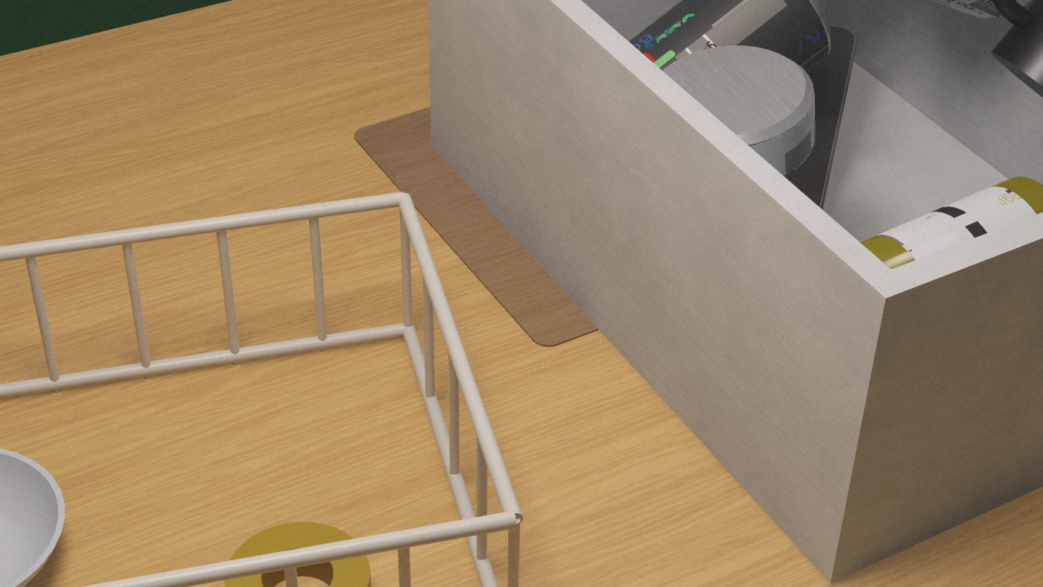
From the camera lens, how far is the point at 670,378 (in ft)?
2.896

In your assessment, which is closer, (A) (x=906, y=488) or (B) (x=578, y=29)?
(A) (x=906, y=488)

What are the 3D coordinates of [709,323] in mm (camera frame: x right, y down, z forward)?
(89, 14, 829)

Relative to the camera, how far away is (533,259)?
3.231ft

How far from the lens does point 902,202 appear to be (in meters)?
1.028

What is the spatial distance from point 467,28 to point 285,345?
0.205m

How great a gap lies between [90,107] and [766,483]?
51.5 centimetres

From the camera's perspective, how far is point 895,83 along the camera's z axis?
3.660ft

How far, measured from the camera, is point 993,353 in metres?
0.760

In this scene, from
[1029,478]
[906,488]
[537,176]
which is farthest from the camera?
[537,176]

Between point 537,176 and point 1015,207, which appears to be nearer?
point 1015,207

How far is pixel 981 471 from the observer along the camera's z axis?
2.674 feet

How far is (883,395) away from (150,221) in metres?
0.464

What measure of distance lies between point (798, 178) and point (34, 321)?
431mm

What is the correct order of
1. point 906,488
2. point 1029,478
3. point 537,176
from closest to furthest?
point 906,488
point 1029,478
point 537,176

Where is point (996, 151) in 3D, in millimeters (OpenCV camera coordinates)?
(285, -85, 1050)

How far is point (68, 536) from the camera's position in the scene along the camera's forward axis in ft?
2.688

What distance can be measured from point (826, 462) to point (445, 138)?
1.207ft

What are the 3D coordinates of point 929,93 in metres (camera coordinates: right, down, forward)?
(0.254, -0.124, 1.089)

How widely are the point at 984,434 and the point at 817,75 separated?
0.311 m

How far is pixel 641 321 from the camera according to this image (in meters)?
0.892

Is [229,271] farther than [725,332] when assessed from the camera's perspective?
Yes

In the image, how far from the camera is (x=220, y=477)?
33.51 inches
